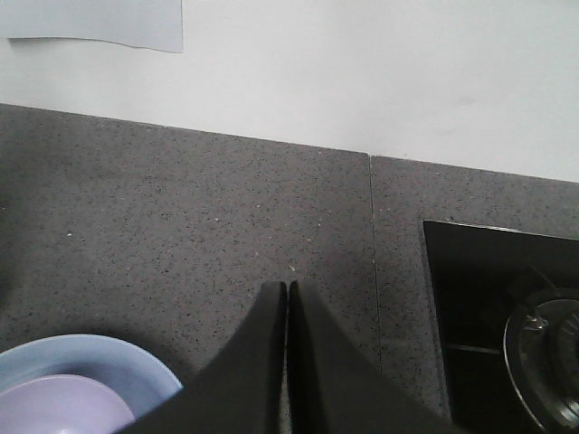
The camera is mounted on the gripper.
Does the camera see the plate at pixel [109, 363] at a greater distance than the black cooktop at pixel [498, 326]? no
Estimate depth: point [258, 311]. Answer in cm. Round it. 10
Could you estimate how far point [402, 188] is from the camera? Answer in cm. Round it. 56
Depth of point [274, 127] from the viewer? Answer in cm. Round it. 57
